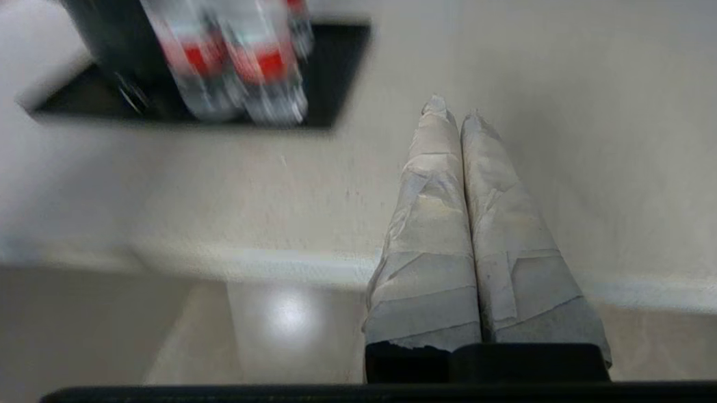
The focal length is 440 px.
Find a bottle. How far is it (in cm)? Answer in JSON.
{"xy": [183, 24], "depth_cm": 41.2}
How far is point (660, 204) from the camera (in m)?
0.384
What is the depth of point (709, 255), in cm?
34.8
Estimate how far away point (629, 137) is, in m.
0.442
